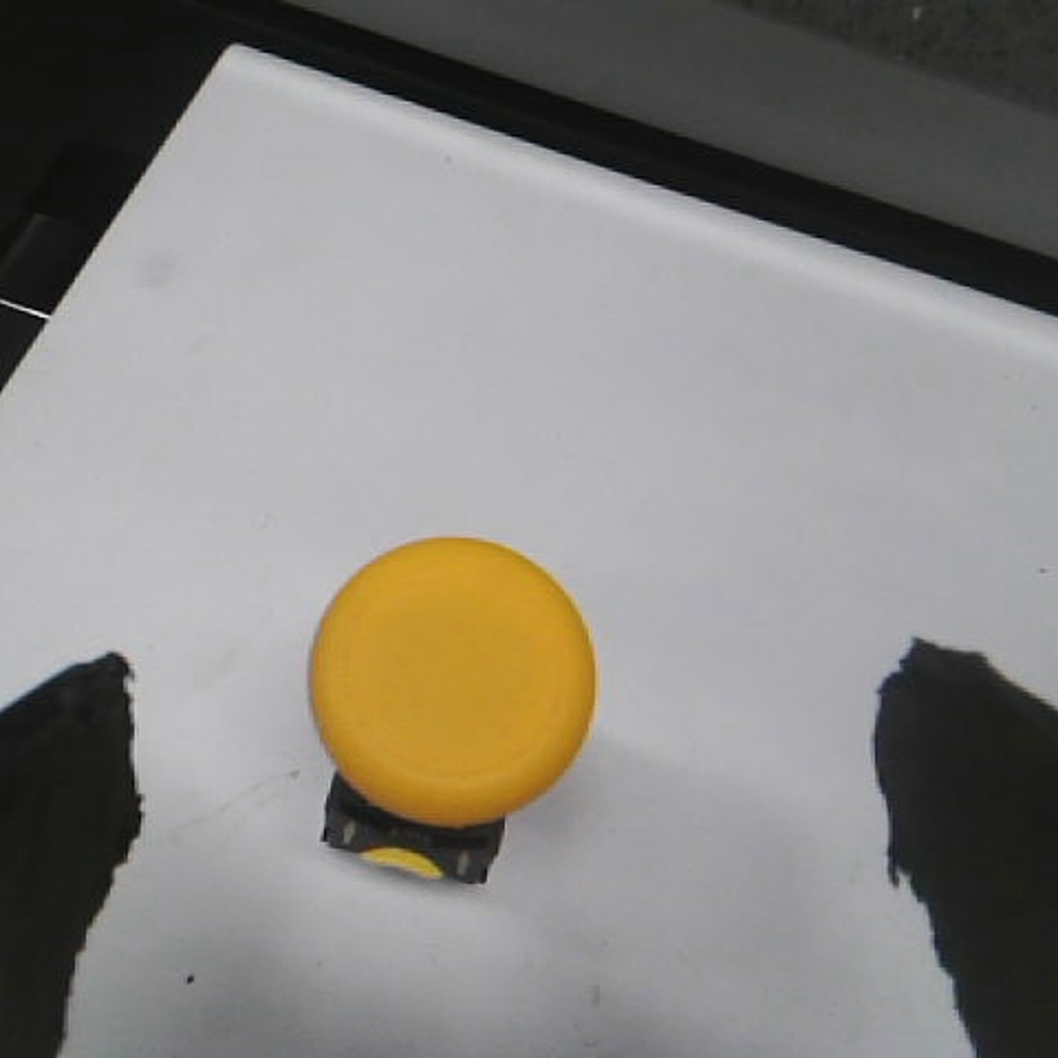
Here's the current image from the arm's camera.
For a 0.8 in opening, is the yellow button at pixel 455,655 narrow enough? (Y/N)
N.
